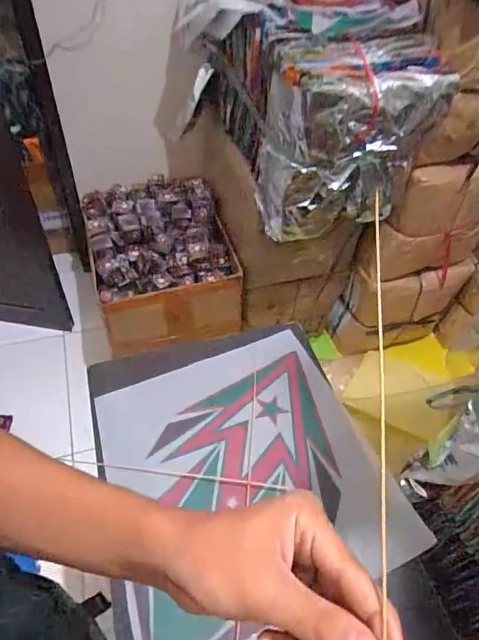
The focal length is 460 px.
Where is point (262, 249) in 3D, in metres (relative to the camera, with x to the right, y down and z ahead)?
(0.072, -0.223, 1.461)

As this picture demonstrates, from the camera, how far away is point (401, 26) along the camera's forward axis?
103.3cm

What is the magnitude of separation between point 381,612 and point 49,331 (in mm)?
1785

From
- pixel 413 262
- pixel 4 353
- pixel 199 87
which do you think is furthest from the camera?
pixel 4 353

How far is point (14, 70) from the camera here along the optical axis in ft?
5.205

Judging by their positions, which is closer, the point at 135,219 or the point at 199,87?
the point at 199,87

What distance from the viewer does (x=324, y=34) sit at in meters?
0.994

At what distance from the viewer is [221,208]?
5.188 feet

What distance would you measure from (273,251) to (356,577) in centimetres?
124.7

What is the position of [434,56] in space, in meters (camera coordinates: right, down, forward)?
(0.419, -0.566, 0.990)

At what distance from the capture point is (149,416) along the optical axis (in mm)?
799

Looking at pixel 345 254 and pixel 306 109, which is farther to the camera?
pixel 345 254

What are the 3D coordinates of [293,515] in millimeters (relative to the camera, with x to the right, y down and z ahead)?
(31, 113, 267)

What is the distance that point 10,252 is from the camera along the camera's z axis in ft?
5.727

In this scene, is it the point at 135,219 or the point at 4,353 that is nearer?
the point at 135,219

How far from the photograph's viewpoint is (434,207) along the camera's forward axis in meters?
1.324

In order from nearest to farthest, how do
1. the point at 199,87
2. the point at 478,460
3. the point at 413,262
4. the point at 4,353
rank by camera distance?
1. the point at 478,460
2. the point at 199,87
3. the point at 413,262
4. the point at 4,353

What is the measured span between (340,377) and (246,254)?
1.948 ft

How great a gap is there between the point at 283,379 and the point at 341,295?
89.8 cm

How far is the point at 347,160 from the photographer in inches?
40.71

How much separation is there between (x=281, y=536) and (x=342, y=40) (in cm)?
103.5

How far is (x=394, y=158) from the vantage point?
108.2 centimetres

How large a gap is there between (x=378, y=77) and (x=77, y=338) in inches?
54.34
